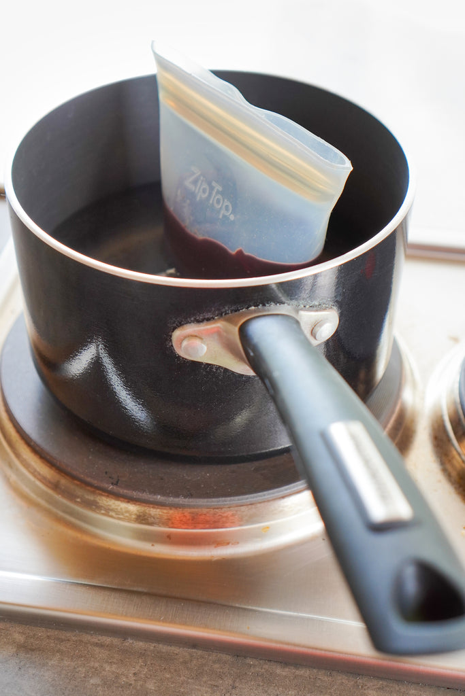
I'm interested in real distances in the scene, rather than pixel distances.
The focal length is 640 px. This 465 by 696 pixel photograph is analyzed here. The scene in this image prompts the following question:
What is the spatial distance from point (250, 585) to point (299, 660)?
0.04 meters

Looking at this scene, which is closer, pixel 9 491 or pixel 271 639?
pixel 271 639

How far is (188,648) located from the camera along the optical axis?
32 cm

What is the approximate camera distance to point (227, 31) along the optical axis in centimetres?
85

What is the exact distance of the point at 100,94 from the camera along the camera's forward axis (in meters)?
0.42

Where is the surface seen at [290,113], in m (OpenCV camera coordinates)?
(0.04, -0.16, 0.45)

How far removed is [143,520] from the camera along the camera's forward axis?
0.35 meters

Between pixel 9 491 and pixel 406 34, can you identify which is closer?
pixel 9 491

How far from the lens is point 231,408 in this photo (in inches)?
11.9

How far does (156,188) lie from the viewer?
500mm

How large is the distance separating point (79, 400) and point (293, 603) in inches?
5.9

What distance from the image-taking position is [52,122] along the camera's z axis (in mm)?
387

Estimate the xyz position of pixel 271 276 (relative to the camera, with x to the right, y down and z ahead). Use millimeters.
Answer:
(16, -29, 260)

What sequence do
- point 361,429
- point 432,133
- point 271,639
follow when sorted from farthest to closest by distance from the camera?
point 432,133, point 271,639, point 361,429

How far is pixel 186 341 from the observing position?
0.89ft

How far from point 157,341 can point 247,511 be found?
0.12 metres

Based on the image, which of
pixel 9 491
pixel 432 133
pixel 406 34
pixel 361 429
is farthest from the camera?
pixel 406 34

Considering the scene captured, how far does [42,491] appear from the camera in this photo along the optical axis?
36 cm

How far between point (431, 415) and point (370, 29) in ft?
2.18

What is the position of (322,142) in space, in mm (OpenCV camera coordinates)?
(46, -105, 326)

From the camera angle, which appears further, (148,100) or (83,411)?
(148,100)

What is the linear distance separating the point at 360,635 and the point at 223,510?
9 centimetres

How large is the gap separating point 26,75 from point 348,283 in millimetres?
682
